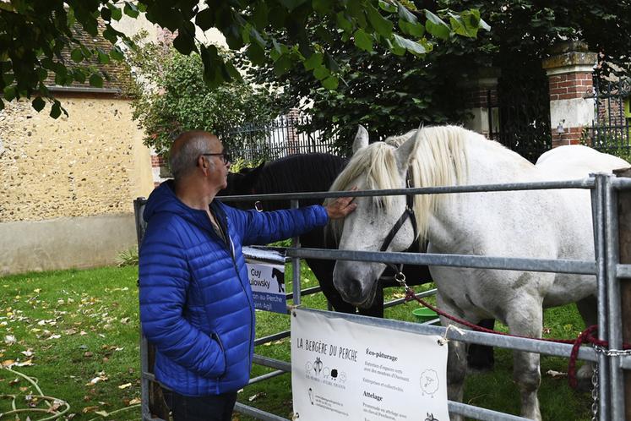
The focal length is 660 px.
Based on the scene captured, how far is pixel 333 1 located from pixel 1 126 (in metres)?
12.7

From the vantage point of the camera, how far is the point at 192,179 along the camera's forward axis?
2908 mm

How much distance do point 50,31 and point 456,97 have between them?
263 inches

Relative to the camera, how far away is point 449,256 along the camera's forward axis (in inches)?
100

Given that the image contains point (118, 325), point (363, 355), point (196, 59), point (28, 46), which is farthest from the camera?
point (196, 59)

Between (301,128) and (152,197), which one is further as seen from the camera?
(301,128)

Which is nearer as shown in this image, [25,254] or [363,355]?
[363,355]

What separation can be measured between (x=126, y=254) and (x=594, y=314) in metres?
11.6

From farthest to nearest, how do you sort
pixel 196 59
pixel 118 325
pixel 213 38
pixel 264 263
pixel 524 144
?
pixel 213 38 > pixel 196 59 > pixel 524 144 > pixel 118 325 > pixel 264 263

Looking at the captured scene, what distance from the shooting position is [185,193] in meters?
2.93

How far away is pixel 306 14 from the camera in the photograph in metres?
2.97

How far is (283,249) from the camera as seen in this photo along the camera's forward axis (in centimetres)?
354

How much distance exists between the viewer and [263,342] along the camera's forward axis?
13.8ft

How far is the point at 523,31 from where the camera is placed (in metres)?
9.25

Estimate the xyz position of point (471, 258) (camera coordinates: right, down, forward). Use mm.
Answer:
(583, 178, 2469)

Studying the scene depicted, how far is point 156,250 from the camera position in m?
2.74

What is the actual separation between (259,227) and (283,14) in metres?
1.07

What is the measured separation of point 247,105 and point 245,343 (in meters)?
11.3

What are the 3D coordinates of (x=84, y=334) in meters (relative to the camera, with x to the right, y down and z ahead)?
(-2.85, 1.53, 8.17)

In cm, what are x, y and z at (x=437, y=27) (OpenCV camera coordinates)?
(67, -101, 366)

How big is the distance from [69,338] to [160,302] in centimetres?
599

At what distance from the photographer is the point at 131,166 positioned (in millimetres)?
15641

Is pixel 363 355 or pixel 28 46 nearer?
pixel 363 355
